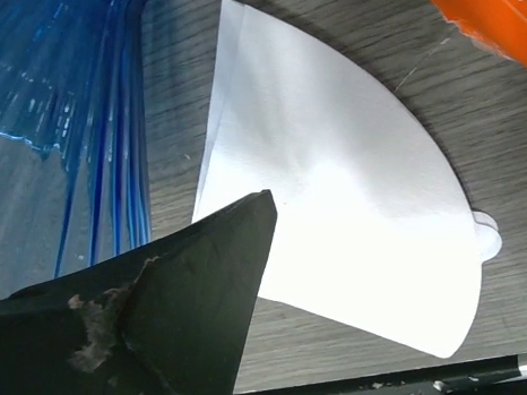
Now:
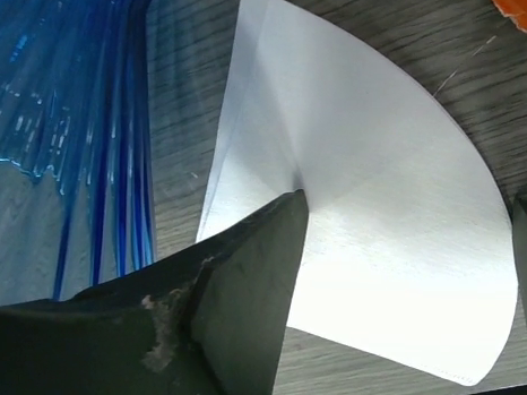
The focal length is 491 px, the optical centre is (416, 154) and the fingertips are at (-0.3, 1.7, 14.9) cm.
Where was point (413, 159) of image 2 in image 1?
[376, 149]
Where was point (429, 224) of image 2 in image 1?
[395, 210]
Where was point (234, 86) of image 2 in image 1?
[220, 79]
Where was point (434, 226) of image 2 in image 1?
[400, 212]
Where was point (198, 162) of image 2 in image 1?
[191, 144]
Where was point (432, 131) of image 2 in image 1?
[392, 124]
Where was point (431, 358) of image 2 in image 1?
[404, 330]
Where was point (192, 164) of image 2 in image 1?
[186, 146]
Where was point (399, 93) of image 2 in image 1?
[361, 88]
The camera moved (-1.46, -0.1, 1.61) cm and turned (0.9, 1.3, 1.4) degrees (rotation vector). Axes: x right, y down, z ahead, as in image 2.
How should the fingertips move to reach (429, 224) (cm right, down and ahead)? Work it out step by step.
In image 1: (395, 210)
Lens distortion: small
Corrected for the turn = (395, 210) rotated by (-0.9, -1.3, -1.4) degrees = (385, 219)
Parallax in x = 385 - 429 = -44 px
Pixels from centre = 385 - 416 = -31 px
Depth = (focal length * move right - pixels from centre * move ahead) / parallax = (491 * (-1.46) - (-31) * 1.61) / (-44) = (-716.86 - (-49.91)) / (-44) = -666.95 / (-44) = 15.2 cm
Right of the camera = (x - centre x) * depth / focal length = (429 - 416) * 15.2 / 491 = 0.4 cm
Down from the camera = (y - centre y) * depth / focal length = (224 - 154) * 15.2 / 491 = 2.2 cm
From the fingertips = (right, down, depth) - fingertips = (0.4, 2.2, 15.2) - (-0.3, 1.7, 14.9) = (0.7, 0.5, 0.3) cm
Would closing now pinch that exact spot? yes
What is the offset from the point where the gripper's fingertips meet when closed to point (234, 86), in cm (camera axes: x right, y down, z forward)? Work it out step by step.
In image 1: (220, 79)
Lens distortion: small
Corrected for the turn = (220, 79) rotated by (-0.9, -1.3, -1.4) degrees = (206, 91)
Parallax in x = 206 - 234 = -28 px
Pixels from centre = 206 - 416 = -210 px
Depth = (focal length * move right - pixels from centre * move ahead) / parallax = (491 * (-1.46) - (-210) * 1.61) / (-28) = (-716.86 - (-338.1)) / (-28) = -378.76 / (-28) = 13.5 cm
Right of the camera = (x - centre x) * depth / focal length = (234 - 416) * 13.5 / 491 = -5.0 cm
Down from the camera = (y - centre y) * depth / focal length = (86 - 154) * 13.5 / 491 = -1.9 cm
From the fingertips = (right, down, depth) - fingertips = (-5.0, -1.9, 13.5) - (-0.3, 1.7, 14.9) = (-4.7, -3.6, -1.4) cm
Would closing now pinch that exact spot? no
